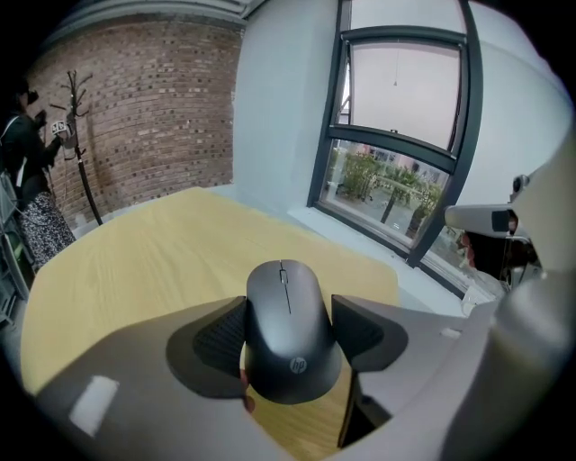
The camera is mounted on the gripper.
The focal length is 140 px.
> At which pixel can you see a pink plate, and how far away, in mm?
I don't see a pink plate.
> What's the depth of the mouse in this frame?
The mouse sits about 71 mm away.
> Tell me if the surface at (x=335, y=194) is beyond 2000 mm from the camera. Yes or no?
No.
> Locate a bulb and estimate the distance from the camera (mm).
There isn't a bulb in this view.
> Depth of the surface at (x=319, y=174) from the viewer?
The depth is 1071 mm.
